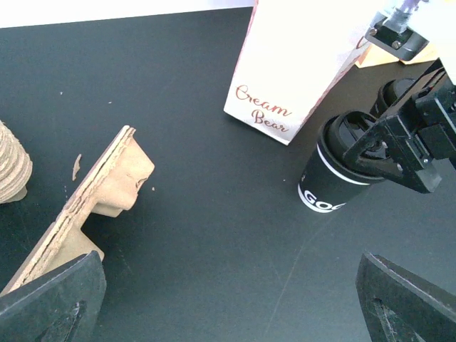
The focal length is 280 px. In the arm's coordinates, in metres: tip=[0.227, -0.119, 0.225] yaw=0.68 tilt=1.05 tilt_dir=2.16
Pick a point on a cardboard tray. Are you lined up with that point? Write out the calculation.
Cardboard tray: pixel (107, 185)
Where the gripper would land if lowered straight down: (196, 330)
Error right in the image ≈ -0.097 m
Error up in the image ≈ 0.111 m
Image right, in the arm's axes = (cos(yaw), sin(yaw)) = (cos(0.68), sin(0.68)) = (0.778, 0.629)
Image up, in the arm's axes = (-sin(yaw), cos(yaw)) = (-0.629, 0.778)
Move = error right · image right + error up · image up = -0.097 · (0.778, 0.629) + 0.111 · (-0.629, 0.778) = (-0.145, 0.025) m
Goal = tip + move = (0.227, -0.119) + (-0.145, 0.025) = (0.082, -0.094) m
Distance to move = √((-0.145)² + 0.025²) = 0.147 m
Lined up (within 0.02 m)? 0.147 ≥ 0.02, so no
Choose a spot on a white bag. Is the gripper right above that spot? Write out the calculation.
White bag: pixel (285, 64)
Where the gripper would land if lowered straight down: (196, 330)
Error right in the image ≈ 0.075 m
Error up in the image ≈ 0.263 m
Image right, in the arm's axes = (cos(yaw), sin(yaw)) = (cos(0.68), sin(0.68)) = (0.778, 0.629)
Image up, in the arm's axes = (-sin(yaw), cos(yaw)) = (-0.629, 0.778)
Move = error right · image right + error up · image up = 0.075 · (0.778, 0.629) + 0.263 · (-0.629, 0.778) = (-0.107, 0.252) m
Goal = tip + move = (0.227, -0.119) + (-0.107, 0.252) = (0.120, 0.133) m
Distance to move = √((-0.107)² + 0.252²) = 0.274 m
Lined up (within 0.02 m)? 0.274 ≥ 0.02, so no
